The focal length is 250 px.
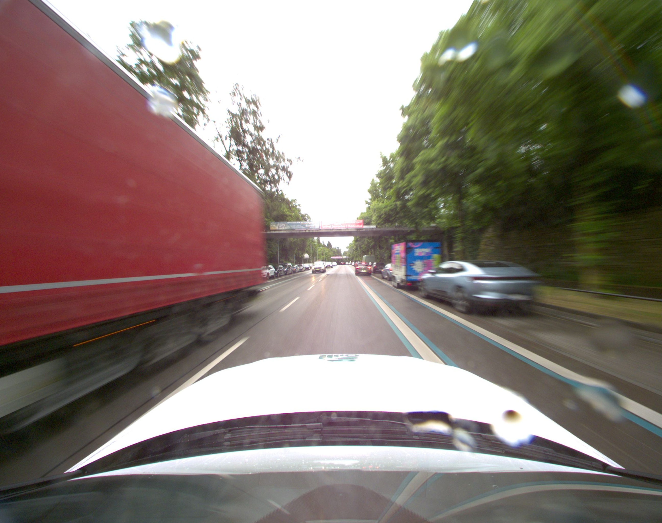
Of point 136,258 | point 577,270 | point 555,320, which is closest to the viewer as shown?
point 136,258

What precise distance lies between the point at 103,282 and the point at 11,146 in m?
1.34

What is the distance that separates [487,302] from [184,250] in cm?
704

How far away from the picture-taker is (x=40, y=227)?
7.22 feet

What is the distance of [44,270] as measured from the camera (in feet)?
7.26

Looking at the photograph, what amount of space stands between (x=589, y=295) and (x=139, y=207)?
1091 centimetres

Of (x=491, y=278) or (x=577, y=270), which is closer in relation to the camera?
(x=491, y=278)

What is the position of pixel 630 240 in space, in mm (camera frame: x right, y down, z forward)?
(12714, -849, 10672)

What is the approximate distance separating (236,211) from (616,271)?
52.4ft

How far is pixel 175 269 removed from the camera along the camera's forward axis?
3.91 meters

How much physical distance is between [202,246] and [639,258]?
639 inches

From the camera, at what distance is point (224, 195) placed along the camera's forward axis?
5.76m

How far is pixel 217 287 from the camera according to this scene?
5.17 m

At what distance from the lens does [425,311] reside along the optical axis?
741 centimetres

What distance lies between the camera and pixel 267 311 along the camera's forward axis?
7.71 meters

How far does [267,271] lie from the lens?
28.4ft

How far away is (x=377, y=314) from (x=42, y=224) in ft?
21.1

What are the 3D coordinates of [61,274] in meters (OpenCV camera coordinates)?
(-2.56, 0.14, 2.32)

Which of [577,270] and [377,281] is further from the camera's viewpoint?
[377,281]

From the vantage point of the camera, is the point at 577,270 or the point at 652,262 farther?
the point at 577,270

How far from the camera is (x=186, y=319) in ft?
13.6

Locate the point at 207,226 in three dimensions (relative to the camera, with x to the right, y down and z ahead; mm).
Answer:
(-2566, -669, 4952)

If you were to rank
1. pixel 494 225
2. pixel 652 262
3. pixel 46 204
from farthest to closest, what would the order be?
pixel 494 225 → pixel 652 262 → pixel 46 204
